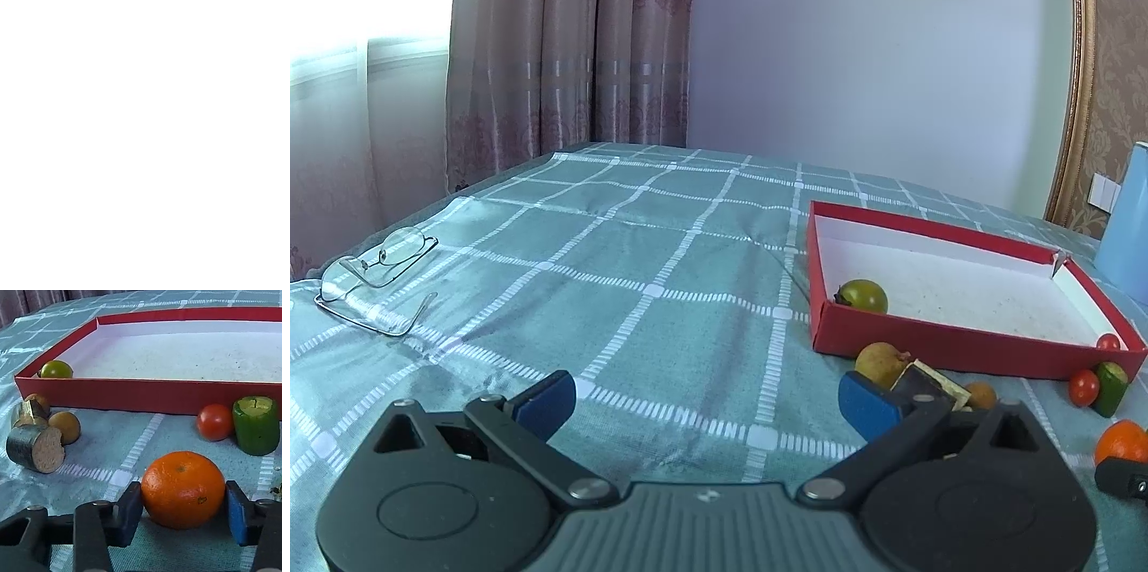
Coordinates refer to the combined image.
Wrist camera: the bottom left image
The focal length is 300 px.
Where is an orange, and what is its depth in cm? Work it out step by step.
Position in the image: (183, 494)
Opposite edges: (142, 495), (224, 484)
Size in the image = √((224 − 142)² + (495 − 484)²) = 83 px
Actual size ≈ 3.7 cm
Depth = focal length × actual size ÷ size in the image = 300 × 3.7 ÷ 83 = 13.4 cm
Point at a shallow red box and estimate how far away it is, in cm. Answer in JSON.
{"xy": [186, 394], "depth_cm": 22.2}
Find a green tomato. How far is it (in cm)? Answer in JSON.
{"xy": [56, 369], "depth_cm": 28.6}
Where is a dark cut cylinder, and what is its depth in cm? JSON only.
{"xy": [36, 448], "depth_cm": 18.7}
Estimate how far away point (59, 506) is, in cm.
17.3
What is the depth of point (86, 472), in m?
0.197
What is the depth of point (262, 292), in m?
0.568
